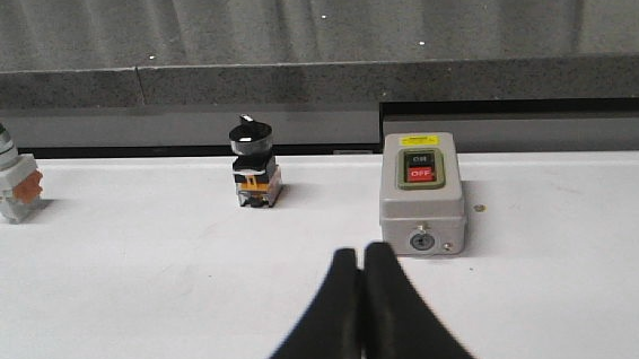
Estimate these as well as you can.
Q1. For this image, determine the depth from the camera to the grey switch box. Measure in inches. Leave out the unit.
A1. 14.8

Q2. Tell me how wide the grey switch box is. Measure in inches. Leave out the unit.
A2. 2.2

